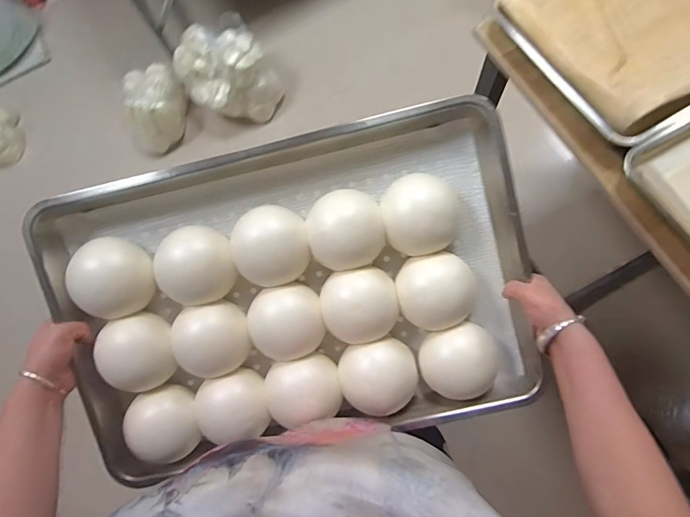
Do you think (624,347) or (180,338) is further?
(624,347)

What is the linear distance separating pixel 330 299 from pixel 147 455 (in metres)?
0.313

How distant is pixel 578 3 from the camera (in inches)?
29.06

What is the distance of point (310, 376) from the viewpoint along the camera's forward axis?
1.729 ft

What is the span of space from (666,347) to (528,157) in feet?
2.566

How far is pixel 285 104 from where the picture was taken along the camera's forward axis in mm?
1724

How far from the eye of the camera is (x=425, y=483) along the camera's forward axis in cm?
26.9

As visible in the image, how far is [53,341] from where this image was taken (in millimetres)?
485

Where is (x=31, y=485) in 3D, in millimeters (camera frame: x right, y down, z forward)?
(-333, 241, 432)

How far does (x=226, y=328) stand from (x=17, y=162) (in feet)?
6.259

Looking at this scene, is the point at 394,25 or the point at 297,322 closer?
the point at 297,322

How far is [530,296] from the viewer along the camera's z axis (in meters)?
0.461

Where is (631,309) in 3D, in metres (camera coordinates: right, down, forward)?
(0.955, 0.170, 1.325)

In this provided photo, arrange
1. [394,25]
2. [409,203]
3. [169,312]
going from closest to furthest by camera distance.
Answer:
[409,203] < [169,312] < [394,25]

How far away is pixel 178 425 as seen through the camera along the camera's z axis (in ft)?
1.756

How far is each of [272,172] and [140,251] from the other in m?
0.202

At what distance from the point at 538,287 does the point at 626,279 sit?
108.8 centimetres

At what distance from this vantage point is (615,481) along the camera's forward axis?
0.369 metres

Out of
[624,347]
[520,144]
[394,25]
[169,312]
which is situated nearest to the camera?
[169,312]

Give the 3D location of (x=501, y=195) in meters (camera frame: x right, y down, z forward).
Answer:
(0.197, -0.079, 0.503)

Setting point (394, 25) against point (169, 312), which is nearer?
point (169, 312)

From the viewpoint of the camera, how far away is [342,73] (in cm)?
176.2

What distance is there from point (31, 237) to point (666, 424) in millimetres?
1613
